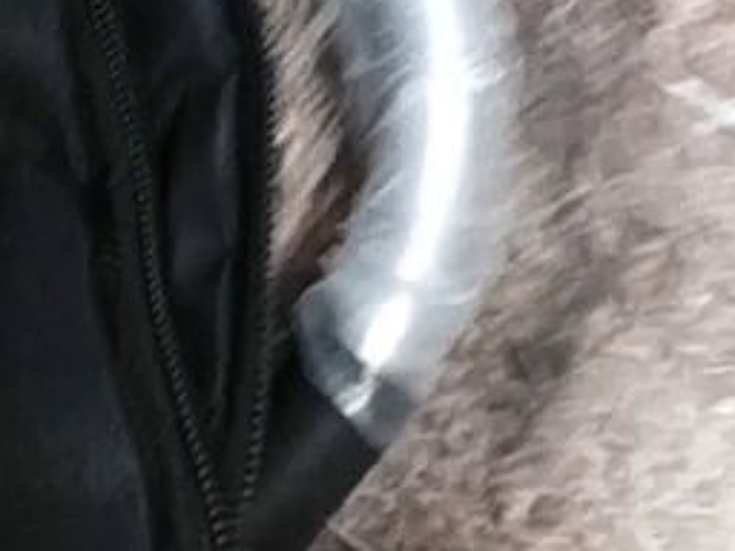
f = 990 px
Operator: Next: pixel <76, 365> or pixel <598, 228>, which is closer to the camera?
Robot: Pixel <76, 365>.
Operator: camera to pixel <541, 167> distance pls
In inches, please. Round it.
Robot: 6 inches.
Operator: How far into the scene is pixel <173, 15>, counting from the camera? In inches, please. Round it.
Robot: 5 inches.
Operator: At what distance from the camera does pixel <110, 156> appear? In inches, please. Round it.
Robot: 5 inches.
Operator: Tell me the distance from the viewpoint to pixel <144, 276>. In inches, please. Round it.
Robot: 5 inches.
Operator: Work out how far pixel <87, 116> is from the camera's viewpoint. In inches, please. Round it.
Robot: 5 inches.
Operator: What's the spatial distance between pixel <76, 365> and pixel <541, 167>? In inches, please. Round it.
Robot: 3 inches.
